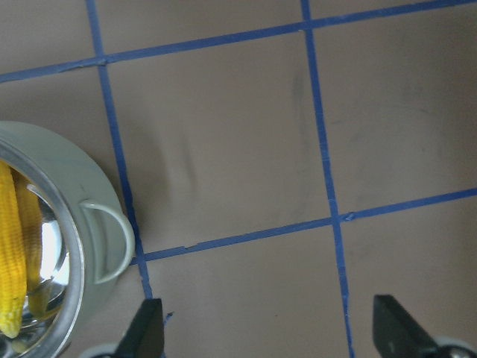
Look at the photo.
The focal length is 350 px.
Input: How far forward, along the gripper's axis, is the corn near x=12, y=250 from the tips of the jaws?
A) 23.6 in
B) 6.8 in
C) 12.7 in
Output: B
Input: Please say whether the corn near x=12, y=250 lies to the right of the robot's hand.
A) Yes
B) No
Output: B
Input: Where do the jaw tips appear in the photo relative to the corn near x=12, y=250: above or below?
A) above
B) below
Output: B
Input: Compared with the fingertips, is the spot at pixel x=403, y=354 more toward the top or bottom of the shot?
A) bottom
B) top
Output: A
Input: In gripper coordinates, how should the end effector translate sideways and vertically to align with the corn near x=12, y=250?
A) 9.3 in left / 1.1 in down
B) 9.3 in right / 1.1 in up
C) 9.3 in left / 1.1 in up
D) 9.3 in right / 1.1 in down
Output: A
